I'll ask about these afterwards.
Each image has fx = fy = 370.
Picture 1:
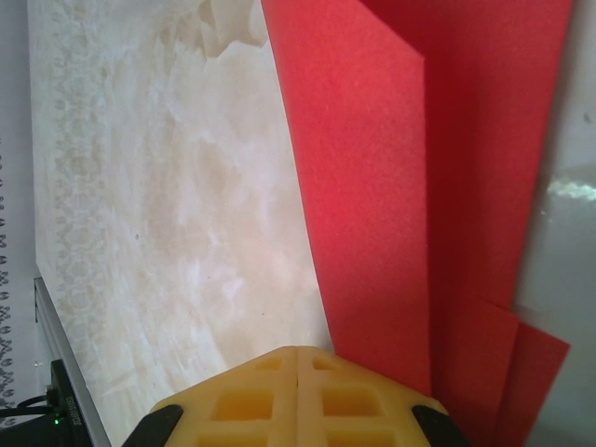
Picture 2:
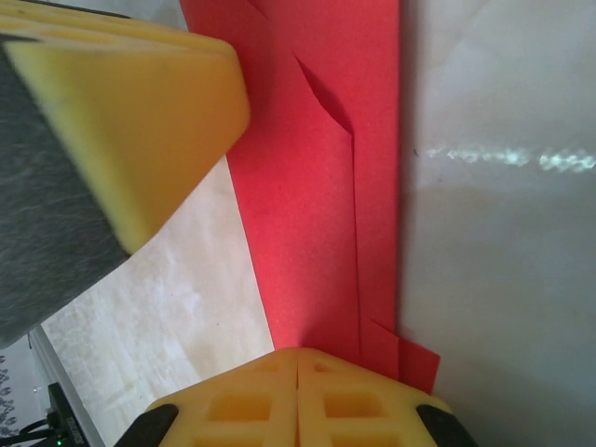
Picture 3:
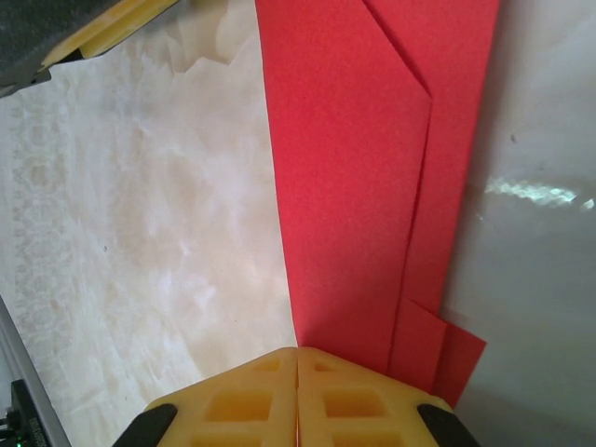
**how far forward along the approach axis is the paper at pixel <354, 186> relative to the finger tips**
0.8 centimetres.

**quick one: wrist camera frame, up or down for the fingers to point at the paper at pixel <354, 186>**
Up.

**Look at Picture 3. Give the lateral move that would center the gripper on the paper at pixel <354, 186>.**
1.2 centimetres right.

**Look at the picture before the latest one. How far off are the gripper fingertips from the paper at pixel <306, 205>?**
4.2 centimetres.

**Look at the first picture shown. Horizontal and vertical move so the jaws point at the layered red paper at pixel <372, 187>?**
1.4 centimetres right, then 4.8 centimetres up.

